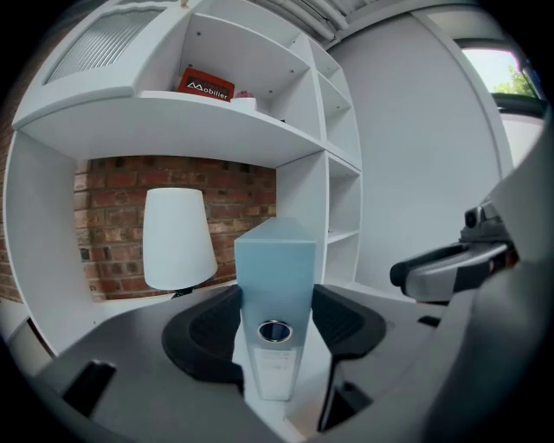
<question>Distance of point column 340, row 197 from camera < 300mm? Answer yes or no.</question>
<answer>No</answer>
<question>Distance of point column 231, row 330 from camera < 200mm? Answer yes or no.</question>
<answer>Yes</answer>
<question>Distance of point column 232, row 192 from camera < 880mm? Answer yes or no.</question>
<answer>Yes</answer>
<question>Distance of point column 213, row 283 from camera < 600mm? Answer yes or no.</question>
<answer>Yes</answer>
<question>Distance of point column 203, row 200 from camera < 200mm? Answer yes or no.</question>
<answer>No</answer>
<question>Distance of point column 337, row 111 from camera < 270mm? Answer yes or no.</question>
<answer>No</answer>
